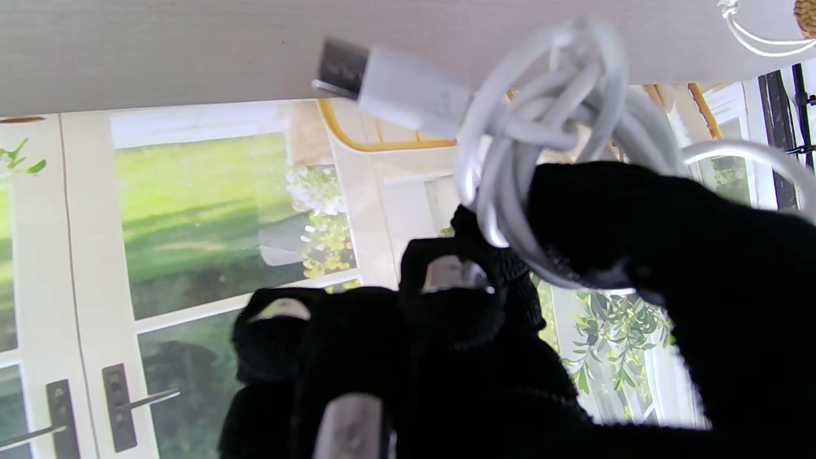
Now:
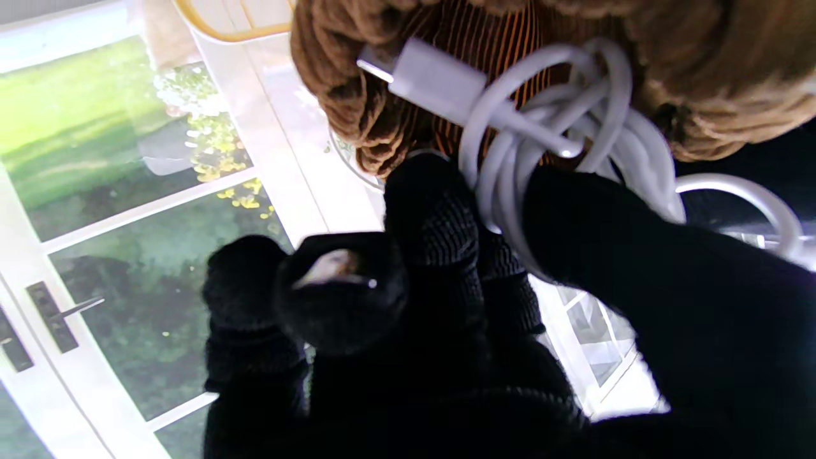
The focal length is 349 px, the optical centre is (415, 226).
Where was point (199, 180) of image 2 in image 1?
[305, 274]
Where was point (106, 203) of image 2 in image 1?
[212, 287]
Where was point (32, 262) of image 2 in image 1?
[119, 341]
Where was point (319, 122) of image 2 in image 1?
[420, 232]
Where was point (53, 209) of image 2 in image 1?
[158, 286]
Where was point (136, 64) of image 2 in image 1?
[274, 158]
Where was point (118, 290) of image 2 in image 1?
[197, 384]
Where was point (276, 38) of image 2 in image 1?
[399, 153]
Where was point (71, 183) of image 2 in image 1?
[184, 262]
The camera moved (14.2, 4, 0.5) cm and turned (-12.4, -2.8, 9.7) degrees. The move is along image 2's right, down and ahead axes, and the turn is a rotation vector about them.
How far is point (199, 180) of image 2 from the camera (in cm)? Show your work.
Match in image 1: (305, 274)
Lens distortion: small
Corrected for the turn = (305, 274) rotated by (12.4, 2.8, -9.7) degrees = (328, 214)
Shift in x = 328 - 199 = 129 px
Pixels from centre = 328 - 415 = -87 px
Depth = (focal length × move right - pixels from centre × move ahead) / shift = (349 × 14.2 - (-87) × 0.5) / 129 = (4955.8 - (-43.5)) / 129 = 4999.3 / 129 = 38.8 cm
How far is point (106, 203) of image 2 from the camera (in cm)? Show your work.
Match in image 1: (212, 287)
Lens distortion: small
Corrected for the turn = (212, 287) rotated by (12.4, 2.8, -9.7) degrees = (245, 241)
Shift in x = 245 - 106 = 139 px
Pixels from centre = 245 - 415 = -170 px
Depth = (focal length × move right - pixels from centre × move ahead) / shift = (349 × 14.2 - (-170) × 0.5) / 139 = (4955.8 - (-85)) / 139 = 5040.8 / 139 = 36.3 cm
